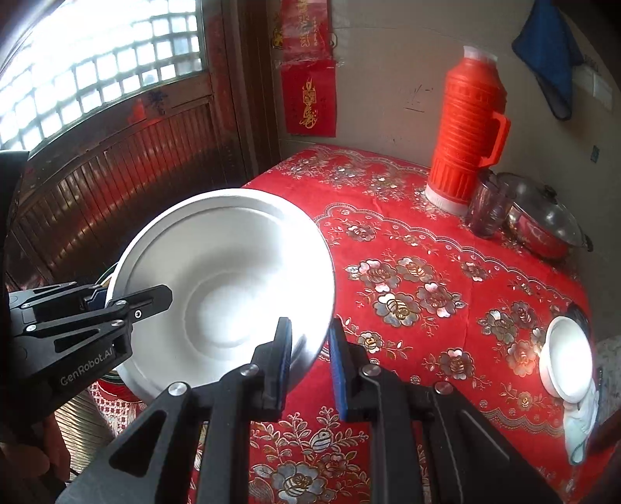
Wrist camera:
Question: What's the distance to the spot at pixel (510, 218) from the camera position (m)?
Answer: I'd estimate 0.349 m.

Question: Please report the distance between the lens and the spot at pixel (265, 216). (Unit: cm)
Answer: The spot at pixel (265, 216) sits about 16.1 cm away.

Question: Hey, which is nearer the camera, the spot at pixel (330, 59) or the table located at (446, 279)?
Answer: The table located at (446, 279), I think.

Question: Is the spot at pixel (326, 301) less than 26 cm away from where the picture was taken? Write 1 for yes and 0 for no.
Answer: 1

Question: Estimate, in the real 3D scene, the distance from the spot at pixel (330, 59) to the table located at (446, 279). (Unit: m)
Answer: About 0.642 m.

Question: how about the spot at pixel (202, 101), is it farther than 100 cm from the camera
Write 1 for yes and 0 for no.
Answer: 0

